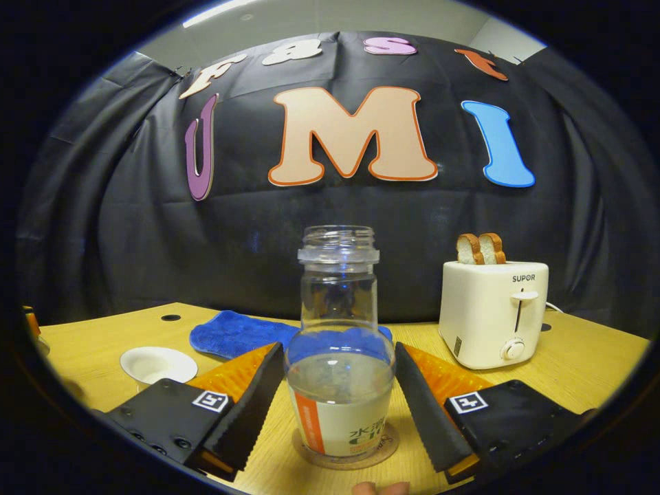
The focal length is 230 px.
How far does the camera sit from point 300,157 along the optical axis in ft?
1.565

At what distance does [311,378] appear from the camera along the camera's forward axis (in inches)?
3.73

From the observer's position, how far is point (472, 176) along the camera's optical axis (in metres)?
0.421

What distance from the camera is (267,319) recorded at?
499mm

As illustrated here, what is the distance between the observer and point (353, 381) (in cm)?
9.0

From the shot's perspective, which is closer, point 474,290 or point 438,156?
point 474,290

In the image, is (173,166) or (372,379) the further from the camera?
(173,166)

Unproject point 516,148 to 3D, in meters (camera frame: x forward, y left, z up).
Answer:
(0.392, -0.520, 0.330)

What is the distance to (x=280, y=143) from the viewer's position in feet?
1.597

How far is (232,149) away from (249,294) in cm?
42.3

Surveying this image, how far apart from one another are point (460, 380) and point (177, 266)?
64.2cm

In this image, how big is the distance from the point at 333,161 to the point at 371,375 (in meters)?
0.475

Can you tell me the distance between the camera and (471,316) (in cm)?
24.5

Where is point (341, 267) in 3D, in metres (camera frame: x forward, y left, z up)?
(0.104, -0.005, -0.011)

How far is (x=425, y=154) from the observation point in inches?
17.15

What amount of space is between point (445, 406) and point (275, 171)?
0.541m

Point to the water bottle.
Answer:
(340, 358)
